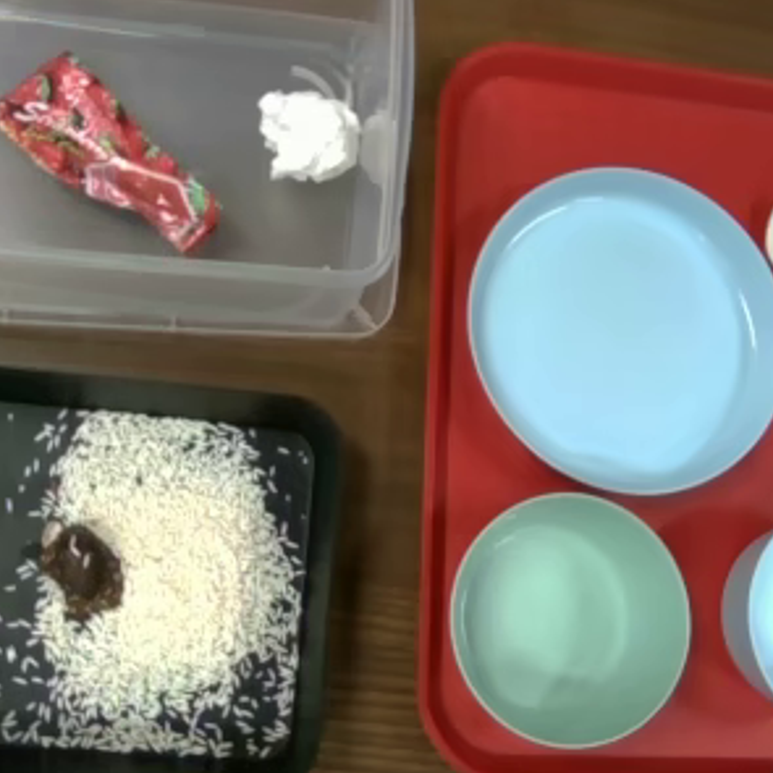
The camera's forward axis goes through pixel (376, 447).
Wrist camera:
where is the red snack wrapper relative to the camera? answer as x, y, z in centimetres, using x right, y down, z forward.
(-16.5, -17.5, 44.6)
